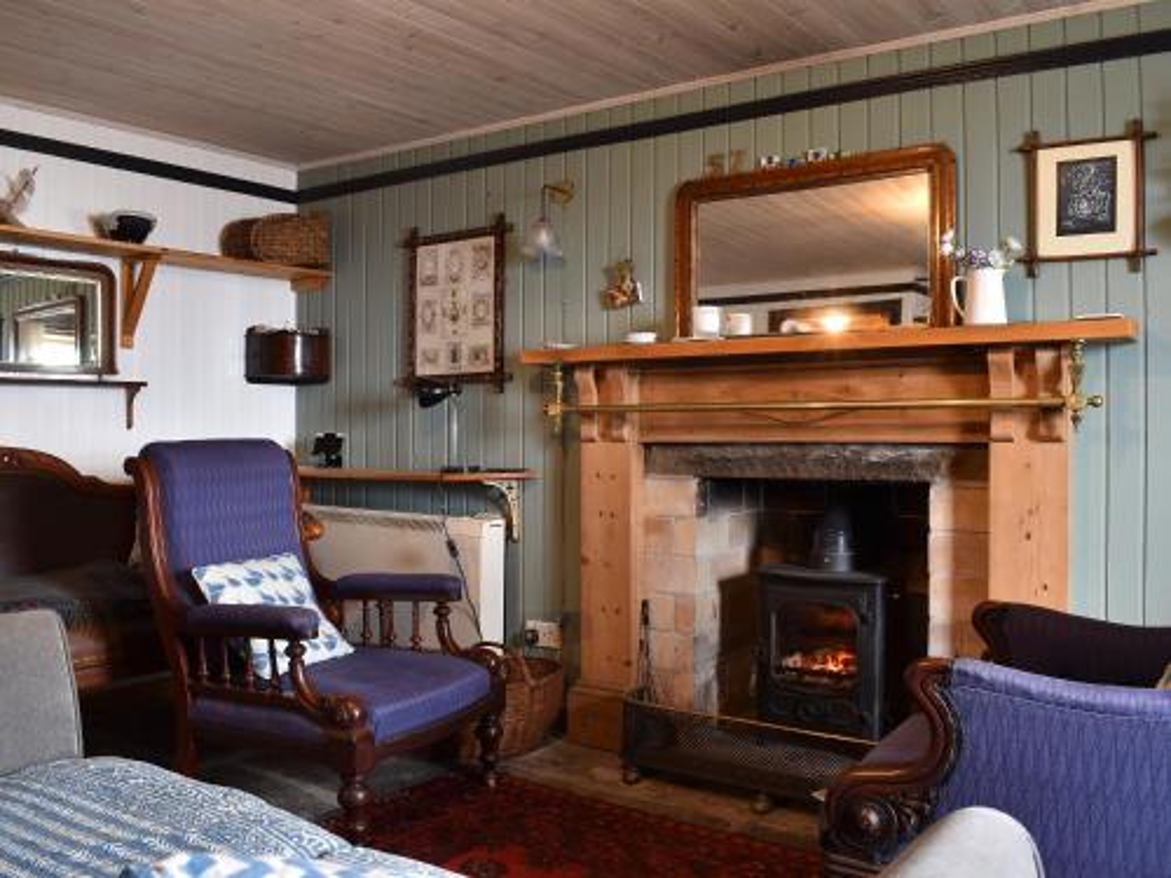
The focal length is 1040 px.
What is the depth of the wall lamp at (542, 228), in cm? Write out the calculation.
Edges: (552, 181), (540, 262)
Physical size ≈ 30.7 cm
Apparent size = √((552 - 540)² + (262 - 181)²) = 82 px
Distance from the camera = focal length × physical size / apparent size = 1040 × 30.7 / 82 = 389.4 cm
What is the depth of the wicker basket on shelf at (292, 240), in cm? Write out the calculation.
Edges: (252, 240), (332, 240)
Physical size ≈ 34.9 cm
Apparent size = 332 - 252 = 80 px
Distance from the camera = focal length × physical size / apparent size = 1040 × 34.9 / 80 = 453.7 cm
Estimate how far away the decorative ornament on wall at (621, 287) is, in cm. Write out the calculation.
Edges: (621, 259), (621, 309)
Physical size ≈ 18.4 cm
Apparent size = 309 - 259 = 50 px
Distance from the camera = focal length × physical size / apparent size = 1040 × 18.4 / 50 = 382.7 cm
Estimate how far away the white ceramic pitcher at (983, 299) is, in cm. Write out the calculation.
Edges: (979, 267), (979, 325)
Physical size ≈ 16.3 cm
Apparent size = 325 - 267 = 58 px
Distance from the camera = focal length × physical size / apparent size = 1040 × 16.3 / 58 = 292.3 cm
